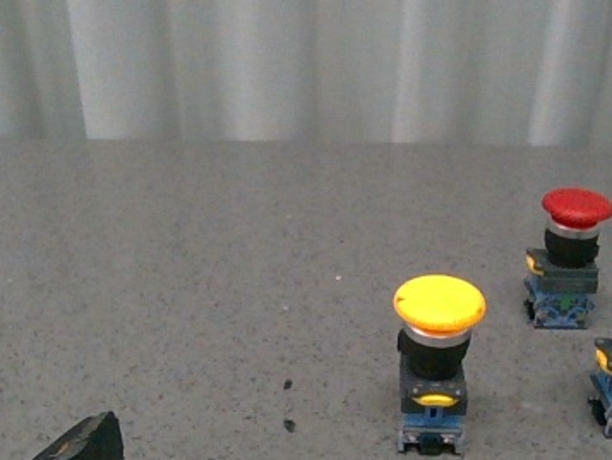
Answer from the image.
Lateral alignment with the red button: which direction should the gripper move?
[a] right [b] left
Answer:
[a]
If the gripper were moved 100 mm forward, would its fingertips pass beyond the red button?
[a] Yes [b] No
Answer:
[b]
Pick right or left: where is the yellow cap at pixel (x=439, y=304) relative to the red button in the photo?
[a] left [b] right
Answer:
[a]
